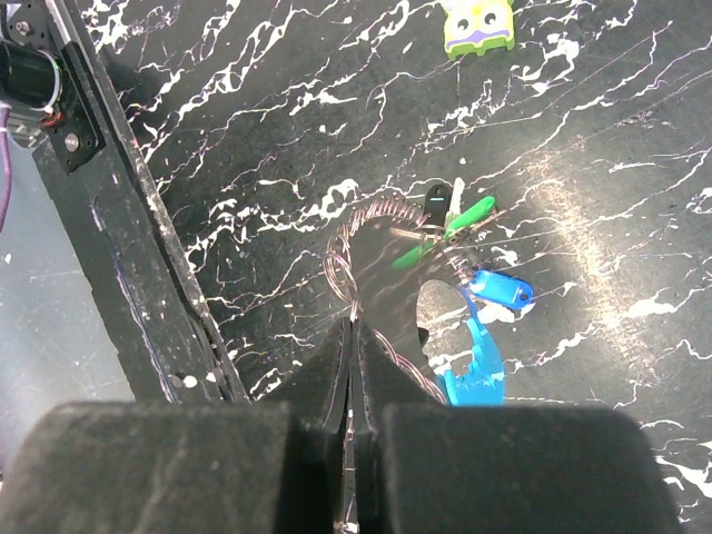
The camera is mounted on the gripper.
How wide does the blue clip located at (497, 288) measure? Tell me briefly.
To fit around the blue clip located at (497, 288), the fingers should spread 2.1 centimetres.
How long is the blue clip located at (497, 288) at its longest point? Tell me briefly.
The physical length of the blue clip located at (497, 288) comes to roughly 4.7 centimetres.
